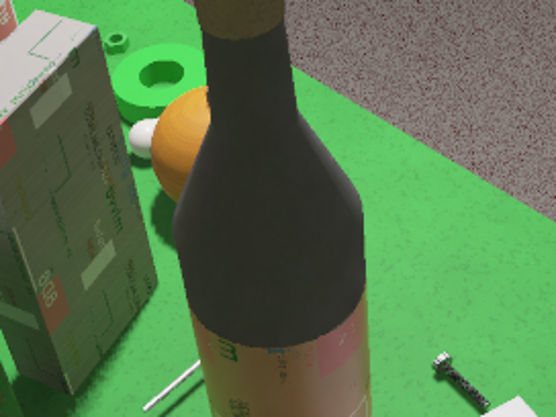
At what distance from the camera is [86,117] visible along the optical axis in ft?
1.88

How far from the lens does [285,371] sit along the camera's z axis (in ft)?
1.55

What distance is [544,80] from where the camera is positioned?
183.4 cm

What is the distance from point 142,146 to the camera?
756 millimetres

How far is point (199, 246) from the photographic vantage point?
44.2cm
